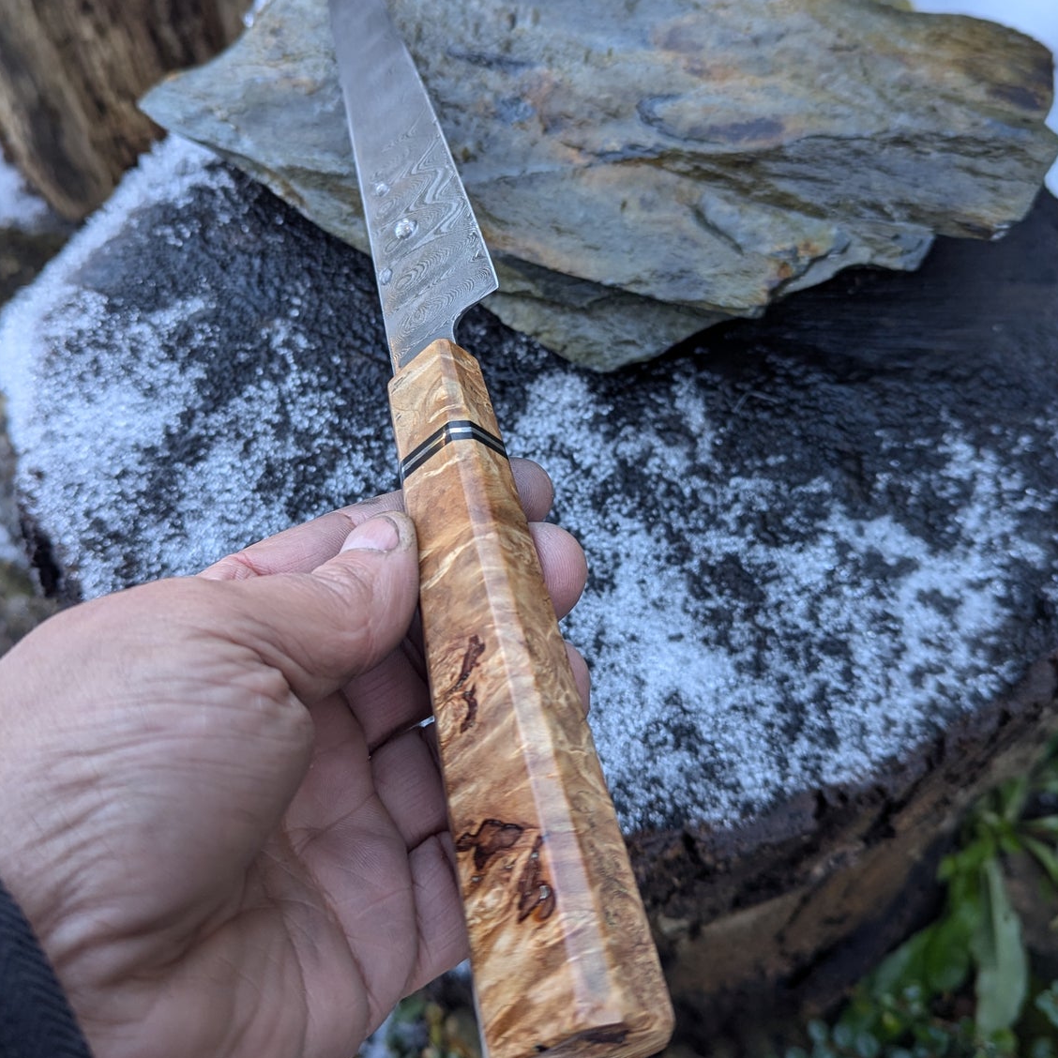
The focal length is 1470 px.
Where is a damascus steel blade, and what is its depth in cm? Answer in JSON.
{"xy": [403, 170], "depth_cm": 36.0}
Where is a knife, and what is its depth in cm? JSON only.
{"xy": [487, 614], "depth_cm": 28.7}
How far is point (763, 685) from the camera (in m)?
0.337
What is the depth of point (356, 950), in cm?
32.8
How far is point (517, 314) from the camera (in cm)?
38.0
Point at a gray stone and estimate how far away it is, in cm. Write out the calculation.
Pixel: (647, 127)
Endpoints: (158, 91), (1050, 156)
Size in pixels = sqrt((1050 - 158)**2 + (156 - 91)**2) = 894 px
True size ~ 23.0 cm
Depth = focal length * true size / size in pixels = 1470 * 23.0 / 894 = 37.8 cm
